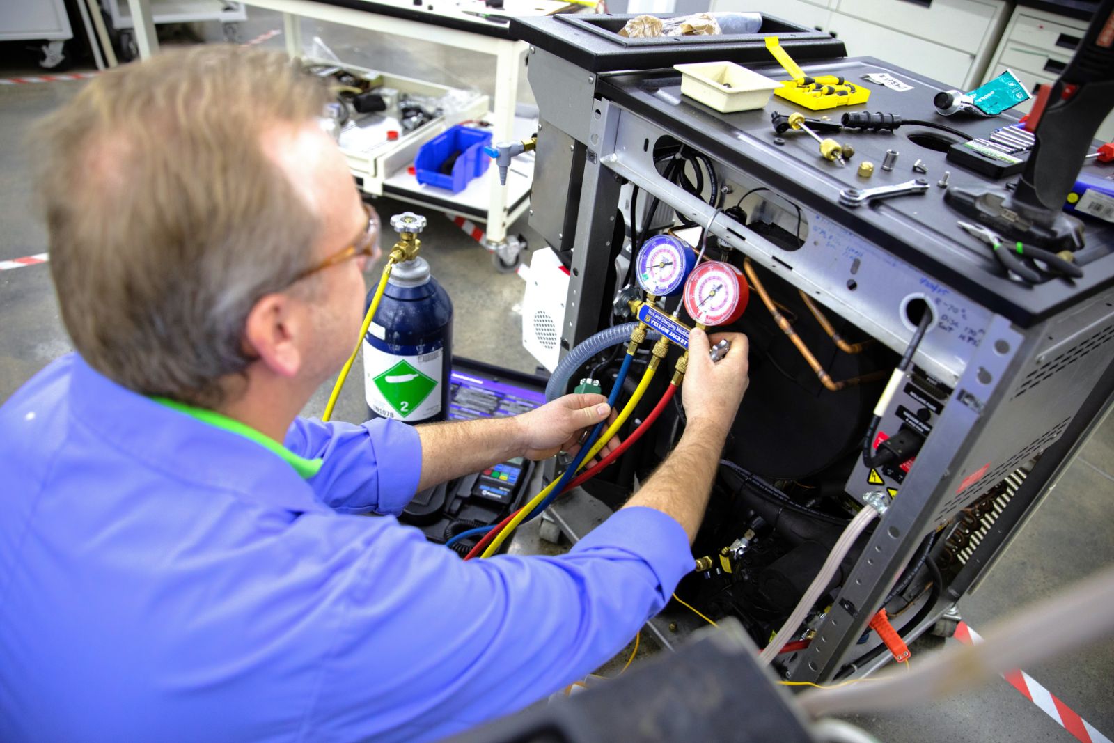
Prompt: depth of the blue refrigerant hose near (x=558, y=391)
Response: 165 cm

Prompt: Say the depth of the red refrigerant hose near (x=594, y=468).
Response: 160 cm

Prompt: Tell me how far into the scene the spot at (x=1041, y=471) sits, measured from the camera.
Response: 155 cm

Prompt: What distance separates the spot at (x=138, y=540) from the camera?
Response: 93 cm

Prompt: The spot at (x=244, y=633) is how far from the camera?
Response: 92 cm

Prompt: What distance is there between the spot at (x=138, y=540) and the red refrigerant hose near (x=594, y=468)?
Response: 82 cm

Prompt: How much distance separates the camera from the spot at (x=249, y=221)?
Response: 93 cm

